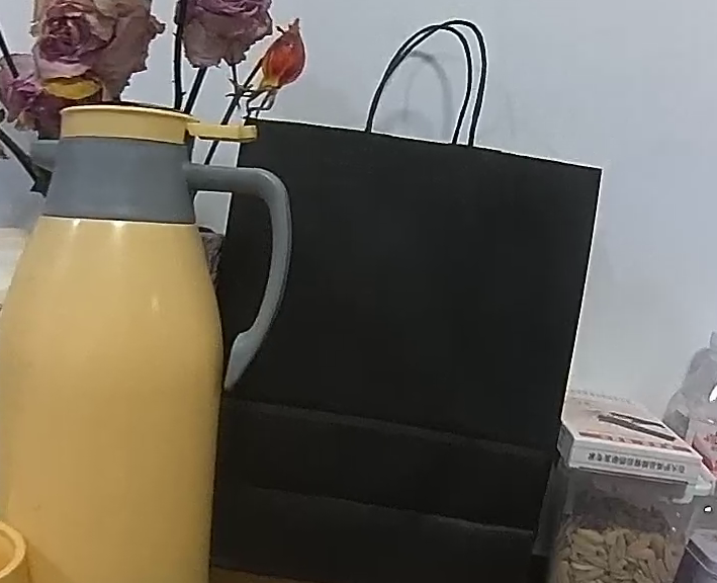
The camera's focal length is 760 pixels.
Work out which of point <290, 388> and point <66, 206> is closer to the camera.
point <66, 206>
how about point <139, 110>, is it farther than 600 mm from the camera
no
I want to know how far point <627, 520> is from the camera. Report lengths in millimetres.
513
am i right that point <140, 10> is further from camera than point <638, 343>
no
